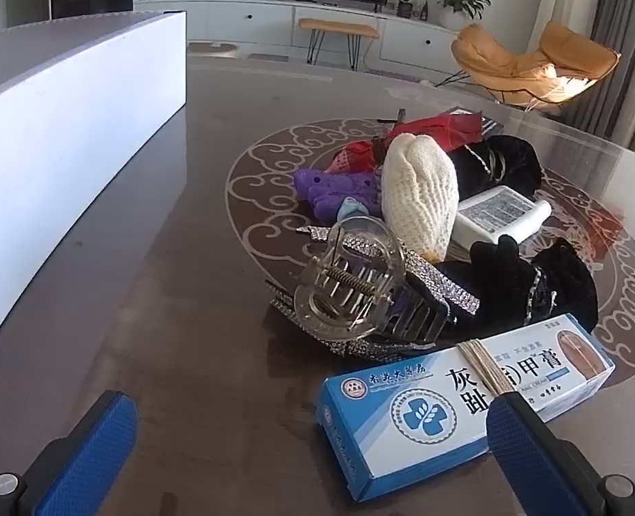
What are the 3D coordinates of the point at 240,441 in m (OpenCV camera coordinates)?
(-0.029, 0.068, 0.144)

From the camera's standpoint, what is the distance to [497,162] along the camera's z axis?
30.1cm

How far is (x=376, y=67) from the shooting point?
2.63 meters

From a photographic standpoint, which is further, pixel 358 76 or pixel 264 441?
pixel 358 76

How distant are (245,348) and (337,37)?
2794 millimetres

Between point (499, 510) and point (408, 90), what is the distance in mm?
533

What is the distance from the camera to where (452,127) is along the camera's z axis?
24.7 centimetres

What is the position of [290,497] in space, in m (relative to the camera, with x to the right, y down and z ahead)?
(-0.009, 0.083, 0.130)

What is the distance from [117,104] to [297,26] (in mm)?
2683

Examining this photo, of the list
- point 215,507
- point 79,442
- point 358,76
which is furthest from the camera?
point 358,76

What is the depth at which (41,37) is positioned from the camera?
32.3 centimetres

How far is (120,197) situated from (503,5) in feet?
10.15

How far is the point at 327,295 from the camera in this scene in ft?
0.52

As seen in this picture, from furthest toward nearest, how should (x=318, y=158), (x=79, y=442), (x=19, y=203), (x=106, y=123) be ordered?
(x=318, y=158)
(x=106, y=123)
(x=19, y=203)
(x=79, y=442)

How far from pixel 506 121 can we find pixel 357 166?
346mm

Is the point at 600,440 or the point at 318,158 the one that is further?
the point at 318,158

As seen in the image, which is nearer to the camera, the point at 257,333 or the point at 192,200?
the point at 257,333

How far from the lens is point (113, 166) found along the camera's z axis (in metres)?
0.27

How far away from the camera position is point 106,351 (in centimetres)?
16.5

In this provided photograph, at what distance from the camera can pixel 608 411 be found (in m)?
0.17

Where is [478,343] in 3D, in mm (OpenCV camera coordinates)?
(71, 37, 172)

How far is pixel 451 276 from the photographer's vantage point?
202 millimetres

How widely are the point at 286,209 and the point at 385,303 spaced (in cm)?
12.9
